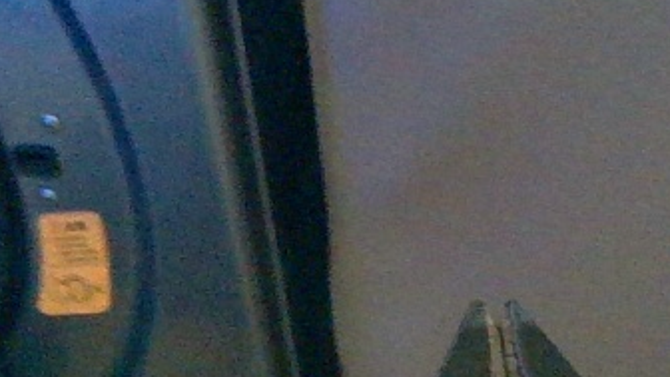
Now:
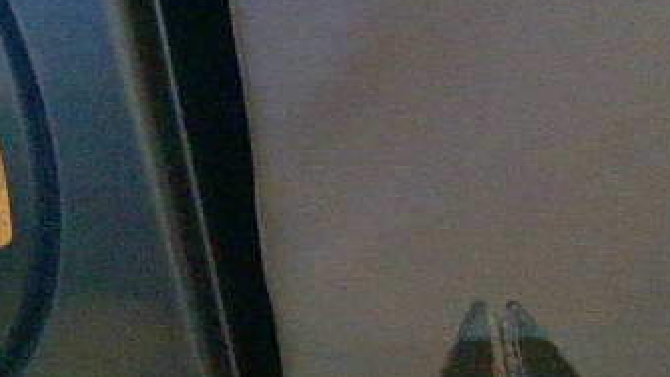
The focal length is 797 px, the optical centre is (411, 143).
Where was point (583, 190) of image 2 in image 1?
[634, 282]
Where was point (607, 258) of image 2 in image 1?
[655, 342]
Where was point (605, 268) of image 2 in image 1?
[653, 351]
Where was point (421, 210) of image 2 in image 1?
[482, 293]
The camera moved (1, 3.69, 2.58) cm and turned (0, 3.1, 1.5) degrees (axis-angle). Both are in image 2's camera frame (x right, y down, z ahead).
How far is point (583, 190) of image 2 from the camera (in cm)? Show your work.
Same point in image 1: (634, 282)
Lens distortion: small
Without the rotation = (634, 282) rotated by (0, -3.1, -1.5) degrees = (592, 275)
Shift in y = 275 − 190 = 85 px
Pixels from centre = 275 − 143 = 132 px
Depth = (focal length × move down − pixels from centre × move ahead) / shift = (797 × 3.69 − 132 × 2.58) / 85 = (2940.93 − 340.56) / 85 = 2600.37 / 85 = 30.6 cm
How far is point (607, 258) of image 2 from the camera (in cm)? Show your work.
Same point in image 1: (655, 342)
Lens distortion: small
Without the rotation = (655, 342) rotated by (0, -3.1, -1.5) degrees = (614, 333)
Shift in y = 333 − 258 = 75 px
Pixels from centre = 333 − 143 = 190 px
Depth = (focal length × move down − pixels from centre × move ahead) / shift = (797 × 3.69 − 190 × 2.58) / 75 = (2940.93 − 490.2) / 75 = 2450.73 / 75 = 32.7 cm
